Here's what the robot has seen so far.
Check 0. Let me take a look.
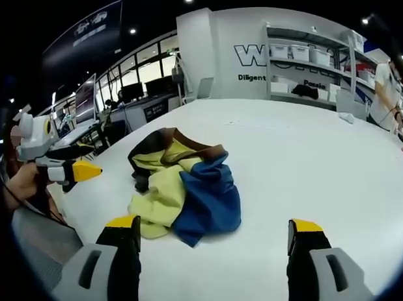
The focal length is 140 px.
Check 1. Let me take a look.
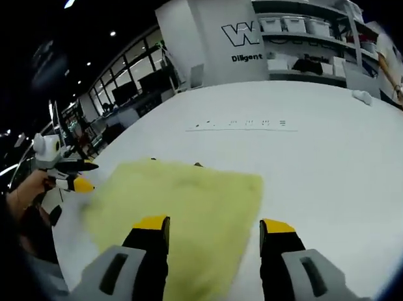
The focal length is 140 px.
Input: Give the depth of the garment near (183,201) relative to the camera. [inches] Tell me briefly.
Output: Approximately 7.4 in.
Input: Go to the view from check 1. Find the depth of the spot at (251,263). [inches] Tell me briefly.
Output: Approximately 3.9 in.
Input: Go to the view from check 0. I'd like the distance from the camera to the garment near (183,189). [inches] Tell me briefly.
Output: Maybe 7.8 in.
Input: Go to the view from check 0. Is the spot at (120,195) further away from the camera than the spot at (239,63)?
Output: No
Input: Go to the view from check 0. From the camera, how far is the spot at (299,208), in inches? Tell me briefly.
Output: It's 6.5 in away.
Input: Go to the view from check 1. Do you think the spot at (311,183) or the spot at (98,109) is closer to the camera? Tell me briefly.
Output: It looks like the spot at (311,183) is nearer.
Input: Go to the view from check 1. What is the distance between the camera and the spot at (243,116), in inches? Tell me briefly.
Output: Maybe 14.1 in.
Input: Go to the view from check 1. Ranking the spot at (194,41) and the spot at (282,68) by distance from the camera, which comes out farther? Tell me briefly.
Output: The spot at (194,41) is further.
